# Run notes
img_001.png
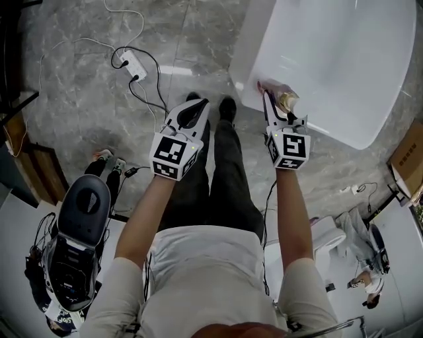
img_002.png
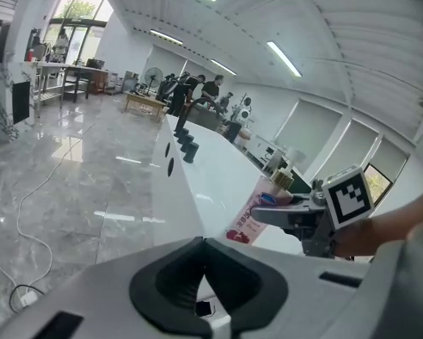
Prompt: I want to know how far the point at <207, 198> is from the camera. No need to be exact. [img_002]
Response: 0.4 metres

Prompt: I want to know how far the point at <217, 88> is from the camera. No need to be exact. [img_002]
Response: 3.0 metres

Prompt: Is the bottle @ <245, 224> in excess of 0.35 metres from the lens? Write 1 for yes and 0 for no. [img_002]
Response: 0

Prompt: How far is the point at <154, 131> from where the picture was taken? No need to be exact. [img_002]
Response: 2.5 metres

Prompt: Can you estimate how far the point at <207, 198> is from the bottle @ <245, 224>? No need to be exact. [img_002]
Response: 0.2 metres

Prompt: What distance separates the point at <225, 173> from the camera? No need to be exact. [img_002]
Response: 1.4 metres

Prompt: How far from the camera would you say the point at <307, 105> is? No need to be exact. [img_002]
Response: 3.7 metres

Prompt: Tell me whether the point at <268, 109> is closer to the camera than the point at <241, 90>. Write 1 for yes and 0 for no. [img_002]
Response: 1

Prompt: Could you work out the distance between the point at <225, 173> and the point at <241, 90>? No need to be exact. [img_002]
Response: 6.3 metres

